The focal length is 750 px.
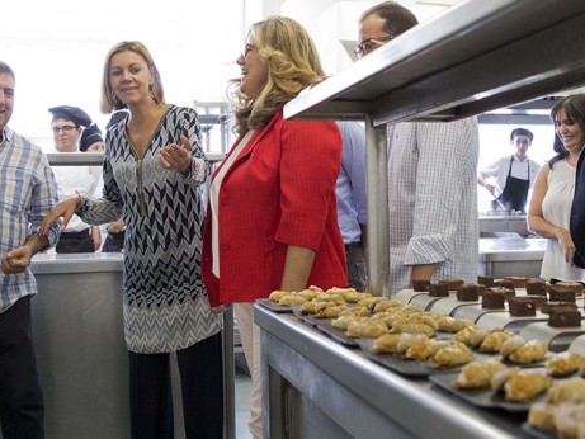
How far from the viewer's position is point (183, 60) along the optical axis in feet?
20.7

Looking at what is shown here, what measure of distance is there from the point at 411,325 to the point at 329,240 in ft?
2.87

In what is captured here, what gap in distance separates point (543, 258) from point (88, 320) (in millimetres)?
1850

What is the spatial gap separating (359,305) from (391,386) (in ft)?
1.64

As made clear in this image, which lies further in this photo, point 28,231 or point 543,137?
point 543,137

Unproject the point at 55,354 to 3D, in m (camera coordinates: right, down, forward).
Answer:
(-0.88, 0.50, 2.75)

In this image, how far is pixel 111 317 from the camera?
2775 mm

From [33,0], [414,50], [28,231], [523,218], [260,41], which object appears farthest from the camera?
[33,0]

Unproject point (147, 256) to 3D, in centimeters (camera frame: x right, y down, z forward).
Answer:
(-44, 11, 224)

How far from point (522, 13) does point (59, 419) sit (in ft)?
7.81

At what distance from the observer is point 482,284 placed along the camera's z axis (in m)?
1.50

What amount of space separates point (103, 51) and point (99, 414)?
13.8 ft

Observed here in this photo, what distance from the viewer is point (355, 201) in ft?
7.39

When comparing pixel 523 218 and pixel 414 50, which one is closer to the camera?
pixel 414 50

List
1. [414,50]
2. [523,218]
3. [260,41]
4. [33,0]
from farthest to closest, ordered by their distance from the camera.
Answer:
[33,0]
[523,218]
[260,41]
[414,50]

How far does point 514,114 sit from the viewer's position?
532 centimetres

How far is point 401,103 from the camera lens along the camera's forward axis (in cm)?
160

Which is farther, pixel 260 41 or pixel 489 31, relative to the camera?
pixel 260 41

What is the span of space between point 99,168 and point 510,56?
3.57 meters

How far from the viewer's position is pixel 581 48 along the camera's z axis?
3.48ft

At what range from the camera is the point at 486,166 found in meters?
6.50

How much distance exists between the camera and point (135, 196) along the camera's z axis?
88.1 inches

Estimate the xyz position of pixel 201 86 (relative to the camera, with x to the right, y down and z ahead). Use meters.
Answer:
(-0.67, -0.97, 5.45)
